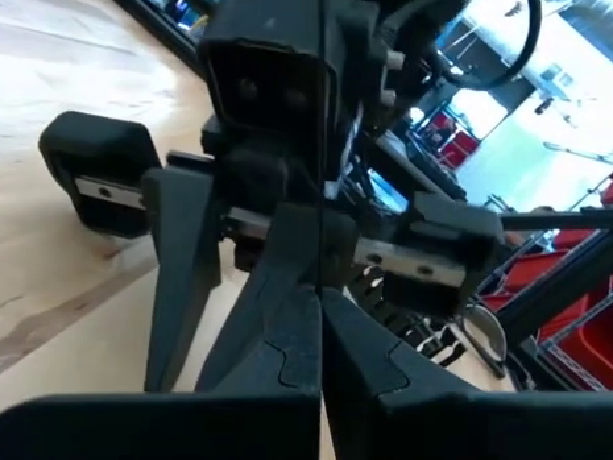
<question>Answer this for the image: the spot at (516, 373) closer to the camera than the spot at (241, 119)?</question>
<answer>no</answer>
<question>How far away does the spot at (556, 306) sit from the point where this was shot, in cm?</question>
<answer>The z-distance from the camera to the spot at (556, 306) is 61.4cm.</answer>
<question>What's the distance from my viewpoint to the spot at (157, 27), in cm?</question>
<answer>The z-distance from the camera to the spot at (157, 27) is 57.2cm.</answer>
<question>the depth at the spot at (299, 313), in cm?</question>
<answer>Along the camera's viewing axis, the spot at (299, 313) is 8.6cm out.</answer>
